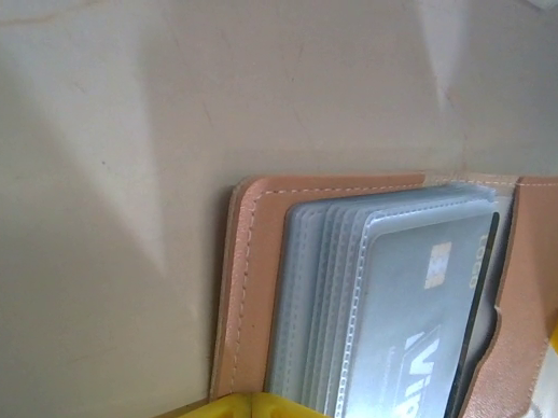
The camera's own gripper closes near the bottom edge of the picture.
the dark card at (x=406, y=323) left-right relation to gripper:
Right
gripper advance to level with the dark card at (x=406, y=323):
1.3 centimeters
